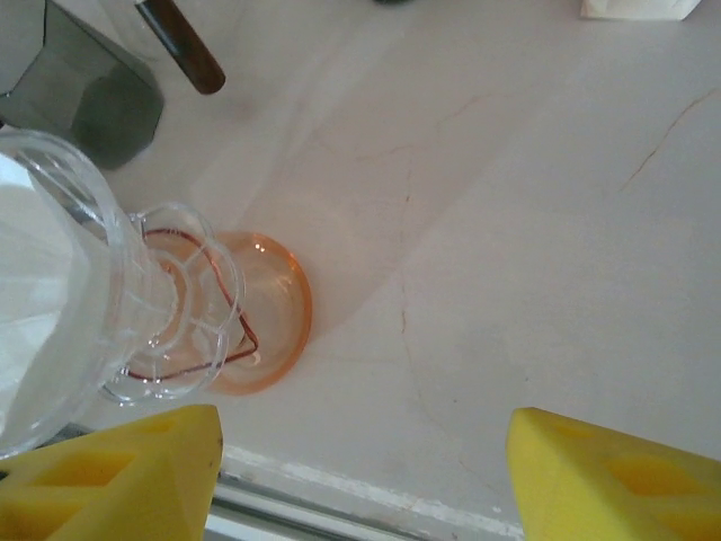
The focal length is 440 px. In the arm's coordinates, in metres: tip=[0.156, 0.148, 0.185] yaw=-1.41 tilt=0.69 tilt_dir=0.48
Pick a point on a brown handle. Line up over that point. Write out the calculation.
Brown handle: pixel (163, 17)
Where the gripper would land: (437, 380)
Error right in the picture ≈ -0.144 m
Error up in the picture ≈ 0.207 m
Picture right, in the arm's axes = (cos(yaw), sin(yaw)) = (cos(-1.41), sin(-1.41)) = (0.160, -0.987)
Picture up, in the arm's axes = (-sin(yaw), cos(yaw)) = (0.987, 0.160)
Move = error right × picture right + error up × picture up = -0.144 × (0.160, -0.987) + 0.207 × (0.987, 0.160) = (0.181, 0.175) m
Target = tip + move = (0.156, 0.148) + (0.181, 0.175) = (0.337, 0.323) m
Length of the move = √(0.181² + 0.175²) = 0.252 m
Lined up before the move (within 0.02 m)? 0.252 ≥ 0.02, so no
